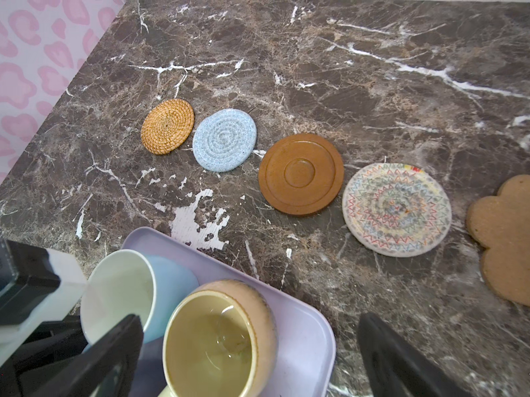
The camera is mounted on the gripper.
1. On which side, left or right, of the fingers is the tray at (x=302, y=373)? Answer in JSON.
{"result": "right"}
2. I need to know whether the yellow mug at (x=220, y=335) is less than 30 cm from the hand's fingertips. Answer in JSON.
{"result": true}
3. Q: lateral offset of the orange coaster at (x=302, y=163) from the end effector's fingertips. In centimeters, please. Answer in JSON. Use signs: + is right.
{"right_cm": 8}
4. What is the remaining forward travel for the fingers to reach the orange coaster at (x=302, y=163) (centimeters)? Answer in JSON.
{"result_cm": 23}
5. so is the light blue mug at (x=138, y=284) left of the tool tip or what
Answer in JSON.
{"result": true}
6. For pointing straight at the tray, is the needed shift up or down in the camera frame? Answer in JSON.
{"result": "down"}
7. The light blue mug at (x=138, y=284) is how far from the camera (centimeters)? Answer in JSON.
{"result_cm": 25}
